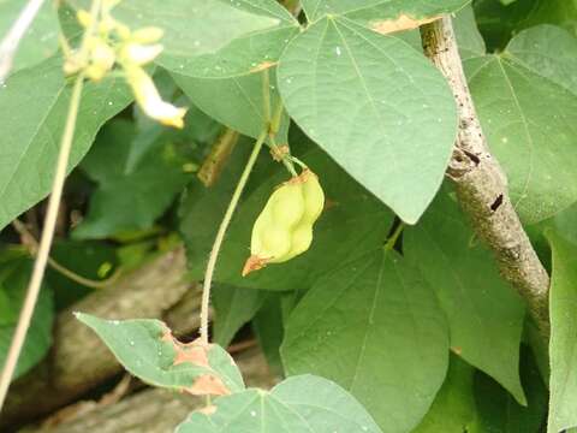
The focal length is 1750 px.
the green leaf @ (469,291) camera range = 34.5 cm
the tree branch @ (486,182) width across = 0.9 cm
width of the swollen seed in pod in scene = 0.9 cm
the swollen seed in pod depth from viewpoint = 29.4 cm
